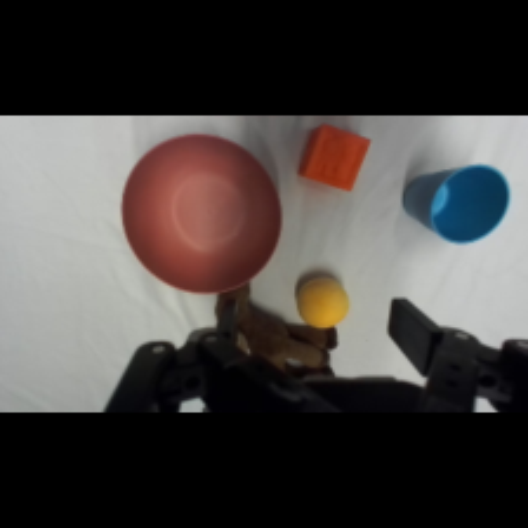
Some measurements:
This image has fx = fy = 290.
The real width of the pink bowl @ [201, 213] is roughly 18 cm.
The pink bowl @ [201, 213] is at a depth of 37 cm.
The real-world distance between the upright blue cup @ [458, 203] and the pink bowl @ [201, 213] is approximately 32 cm.
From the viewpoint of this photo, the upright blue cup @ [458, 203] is 34 cm away.
